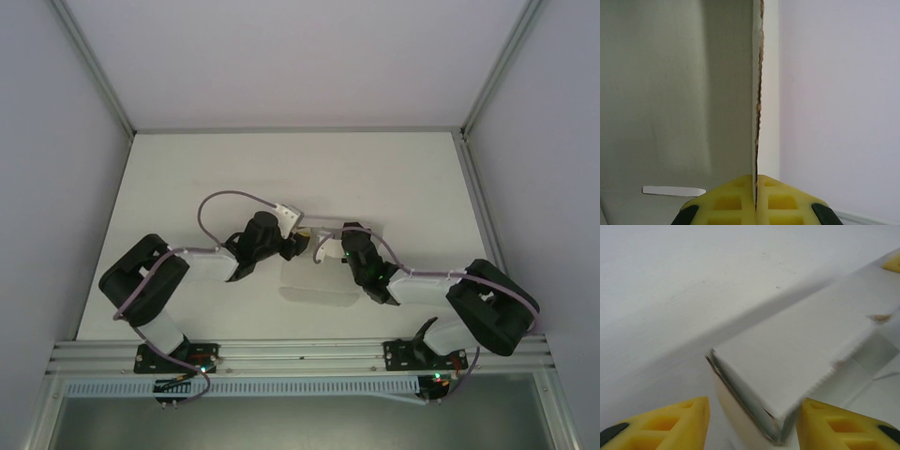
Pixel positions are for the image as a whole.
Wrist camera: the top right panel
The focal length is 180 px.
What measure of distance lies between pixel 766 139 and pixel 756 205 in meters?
0.368

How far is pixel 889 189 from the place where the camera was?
0.476 meters

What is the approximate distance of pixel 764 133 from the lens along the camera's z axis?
410 millimetres

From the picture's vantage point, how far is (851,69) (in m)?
0.429

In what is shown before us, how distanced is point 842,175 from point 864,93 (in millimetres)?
238

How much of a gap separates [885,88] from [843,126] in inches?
4.97

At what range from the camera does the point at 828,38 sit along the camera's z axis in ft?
1.413

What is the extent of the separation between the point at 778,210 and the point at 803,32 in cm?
46.6

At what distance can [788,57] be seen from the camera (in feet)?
1.572

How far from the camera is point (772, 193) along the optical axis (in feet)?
0.237

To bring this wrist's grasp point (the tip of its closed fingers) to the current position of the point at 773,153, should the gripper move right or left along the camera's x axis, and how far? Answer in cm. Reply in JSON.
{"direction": "right", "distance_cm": 6.3}

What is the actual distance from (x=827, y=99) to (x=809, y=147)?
0.484ft

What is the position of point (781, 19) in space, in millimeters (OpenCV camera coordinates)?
(77, -235, 458)

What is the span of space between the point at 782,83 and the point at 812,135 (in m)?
0.168

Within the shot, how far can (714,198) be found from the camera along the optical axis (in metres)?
0.069

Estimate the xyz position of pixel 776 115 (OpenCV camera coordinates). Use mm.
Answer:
(66, 9, 486)

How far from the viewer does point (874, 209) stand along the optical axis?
0.510 metres

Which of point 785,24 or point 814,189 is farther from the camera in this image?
point 814,189

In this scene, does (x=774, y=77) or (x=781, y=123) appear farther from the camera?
(x=781, y=123)

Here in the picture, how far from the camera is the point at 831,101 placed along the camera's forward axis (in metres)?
0.467

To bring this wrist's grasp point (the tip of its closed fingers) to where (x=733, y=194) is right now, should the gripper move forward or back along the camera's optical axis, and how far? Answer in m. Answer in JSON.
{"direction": "back", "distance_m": 0.021}

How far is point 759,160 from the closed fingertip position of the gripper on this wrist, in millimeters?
310

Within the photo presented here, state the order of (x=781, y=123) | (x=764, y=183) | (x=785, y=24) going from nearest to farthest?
(x=764, y=183) < (x=785, y=24) < (x=781, y=123)

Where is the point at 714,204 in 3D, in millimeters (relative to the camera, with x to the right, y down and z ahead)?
(-13, 34, 68)

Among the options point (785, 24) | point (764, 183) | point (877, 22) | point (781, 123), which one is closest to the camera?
point (764, 183)

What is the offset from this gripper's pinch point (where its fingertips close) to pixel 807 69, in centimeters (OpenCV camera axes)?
(14.5, -14.5, 37.6)

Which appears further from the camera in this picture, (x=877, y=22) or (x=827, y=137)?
(x=827, y=137)
